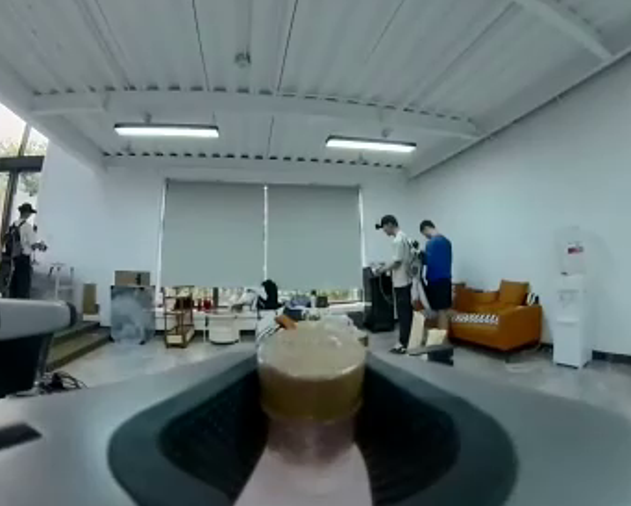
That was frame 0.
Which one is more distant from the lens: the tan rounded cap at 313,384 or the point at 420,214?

The point at 420,214 is further.

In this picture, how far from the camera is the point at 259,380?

I'd estimate 0.1 m.

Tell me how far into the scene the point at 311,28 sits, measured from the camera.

About 1.6 m from the camera.

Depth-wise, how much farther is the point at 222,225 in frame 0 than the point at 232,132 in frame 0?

1.1 m, approximately.

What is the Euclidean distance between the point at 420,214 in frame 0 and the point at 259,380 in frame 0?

Looks like 5.0 m.

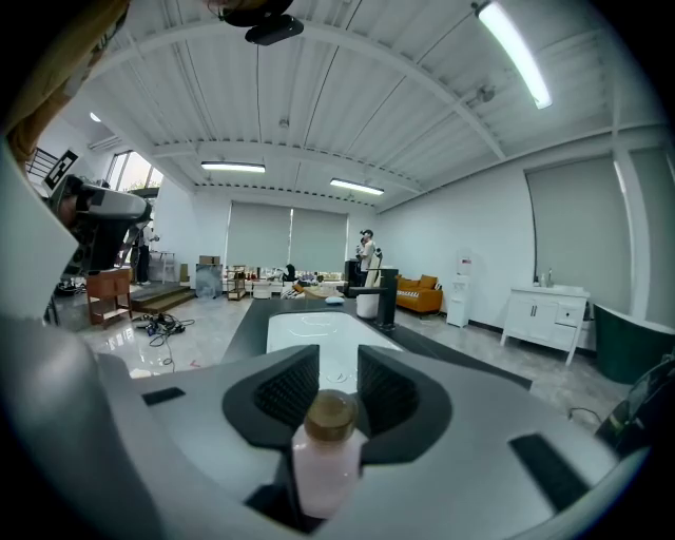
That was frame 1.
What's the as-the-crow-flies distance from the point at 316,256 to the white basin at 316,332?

roughly 4.1 m

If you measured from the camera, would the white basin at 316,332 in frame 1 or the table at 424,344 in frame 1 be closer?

The nearer one is the table.

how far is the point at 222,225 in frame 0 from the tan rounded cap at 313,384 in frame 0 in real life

About 4.6 m.

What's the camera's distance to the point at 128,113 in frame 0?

About 2.6 m.

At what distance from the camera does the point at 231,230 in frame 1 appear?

Maybe 3.7 m.

